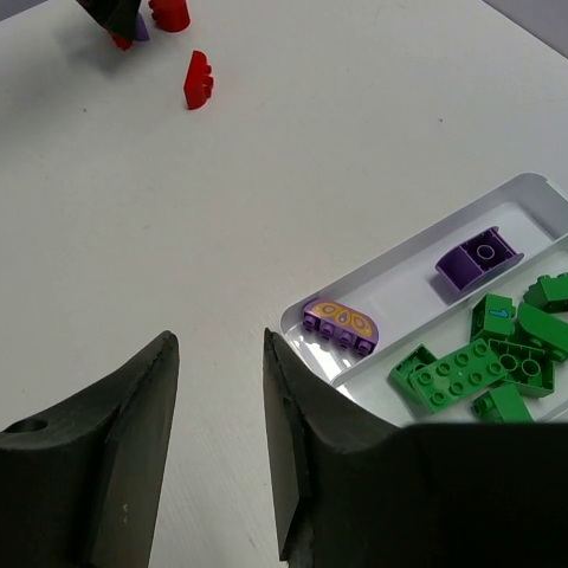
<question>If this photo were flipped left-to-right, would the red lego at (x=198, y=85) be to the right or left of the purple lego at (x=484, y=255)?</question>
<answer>Right.</answer>
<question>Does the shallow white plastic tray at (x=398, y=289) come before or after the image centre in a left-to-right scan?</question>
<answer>After.</answer>
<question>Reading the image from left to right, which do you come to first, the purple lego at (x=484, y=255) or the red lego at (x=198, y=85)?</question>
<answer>The red lego.</answer>
